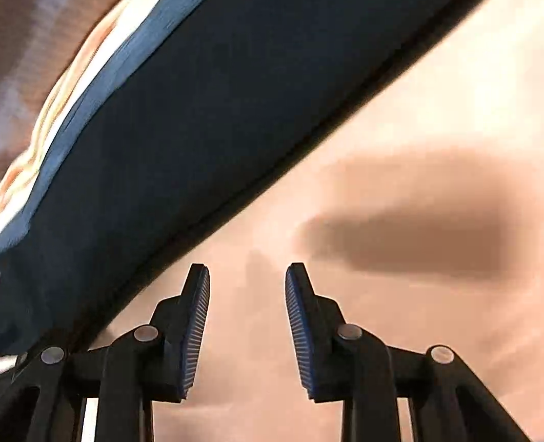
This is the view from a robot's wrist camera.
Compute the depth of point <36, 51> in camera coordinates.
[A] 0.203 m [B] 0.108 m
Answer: A
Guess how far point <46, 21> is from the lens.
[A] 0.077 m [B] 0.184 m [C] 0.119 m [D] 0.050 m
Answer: B
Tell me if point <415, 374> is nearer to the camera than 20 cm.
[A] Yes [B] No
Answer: A
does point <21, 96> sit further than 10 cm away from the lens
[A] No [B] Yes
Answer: B
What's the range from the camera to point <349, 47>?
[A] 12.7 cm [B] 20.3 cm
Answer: A
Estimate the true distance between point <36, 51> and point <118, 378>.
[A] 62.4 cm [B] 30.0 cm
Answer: B
